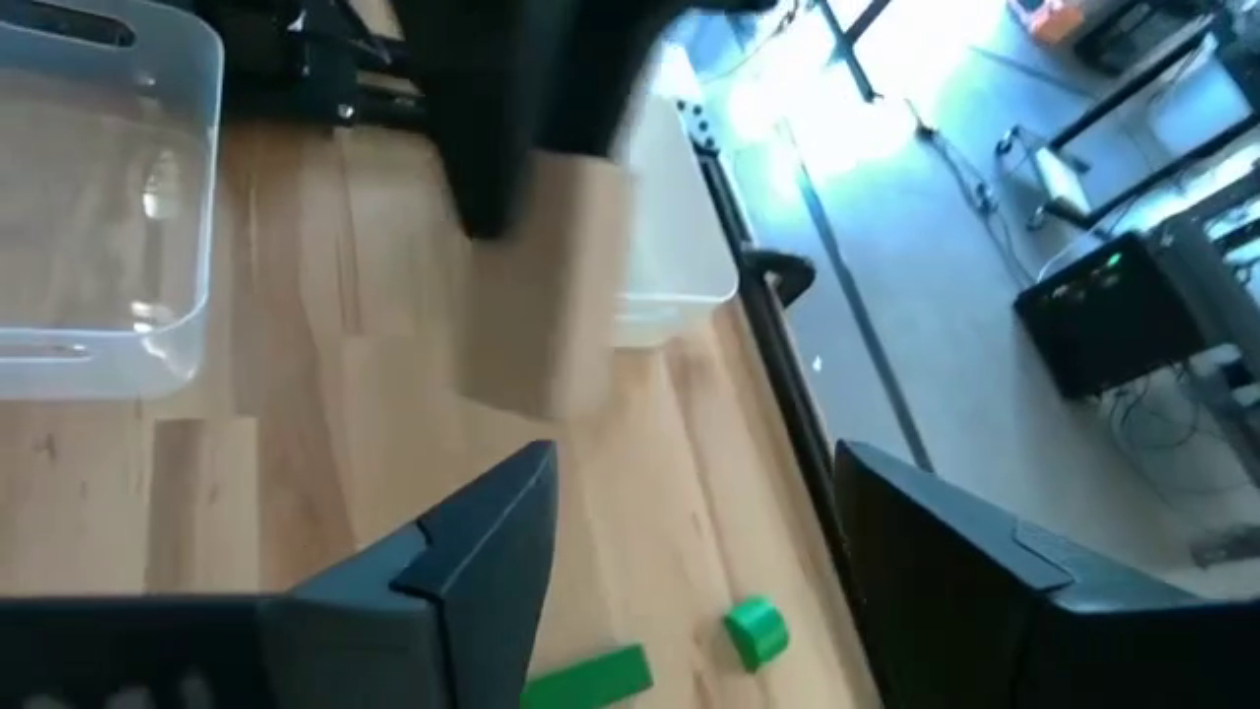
What does the green block at (755,623) measure across?
1.3 in

